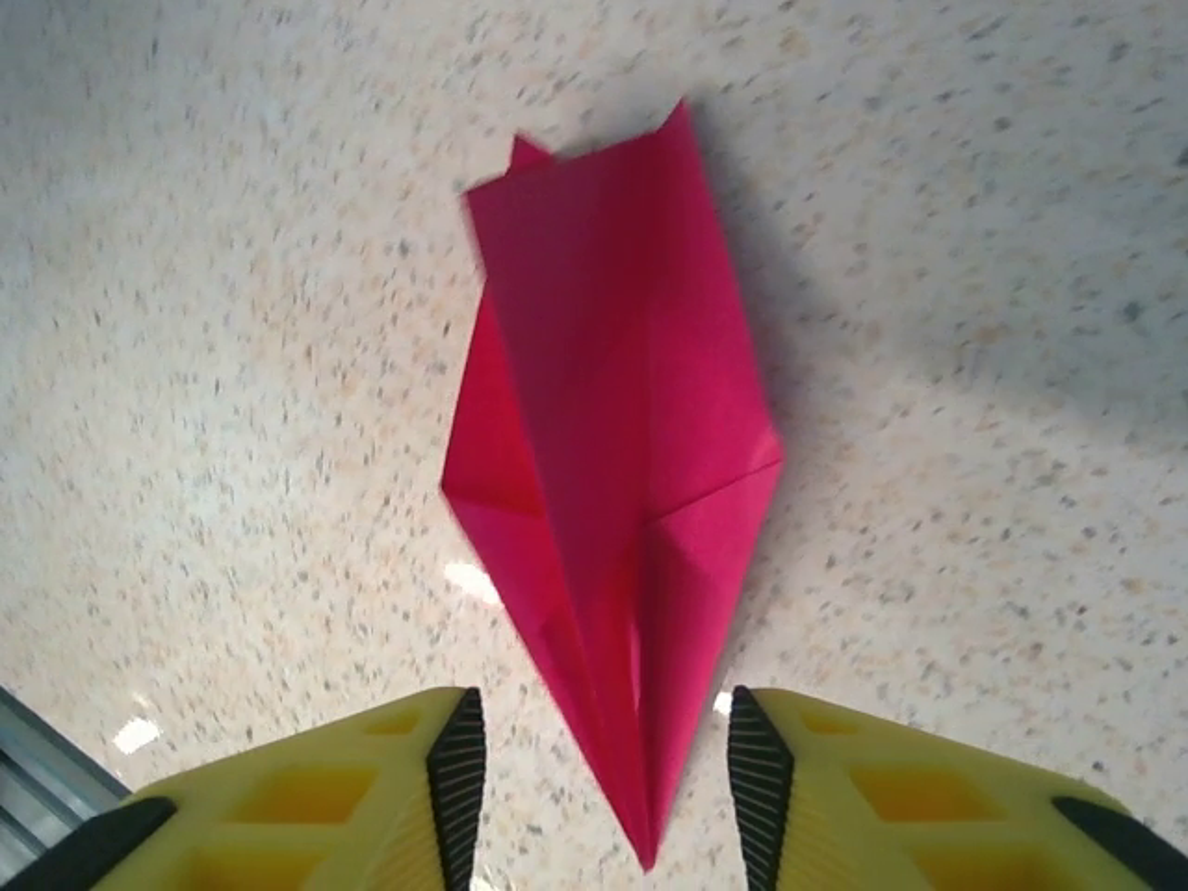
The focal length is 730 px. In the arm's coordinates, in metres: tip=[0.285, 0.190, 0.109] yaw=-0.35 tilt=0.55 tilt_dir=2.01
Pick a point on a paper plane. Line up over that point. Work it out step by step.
Paper plane: pixel (622, 481)
Spot straight below the gripper: (751, 571)
Offset right in the image ≈ -0.031 m
Offset up in the image ≈ 0.021 m
Image right, in the arm's axes = (cos(yaw), sin(yaw)) = (cos(-0.35), sin(-0.35)) = (0.939, -0.343)
Image up, in the arm's axes = (-sin(yaw), cos(yaw)) = (0.343, 0.939)
Move = offset right × image right + offset up × image up = -0.031 × (0.939, -0.343) + 0.021 × (0.343, 0.939) = (-0.022, 0.030) m
New position = tip + move = (0.285, 0.190) + (-0.022, 0.030) = (0.263, 0.220) m
Distance to move = √((-0.022)² + 0.030²) = 0.037 m
Lined up to begin with (within 0.02 m)? 0.037 ≥ 0.02, so no
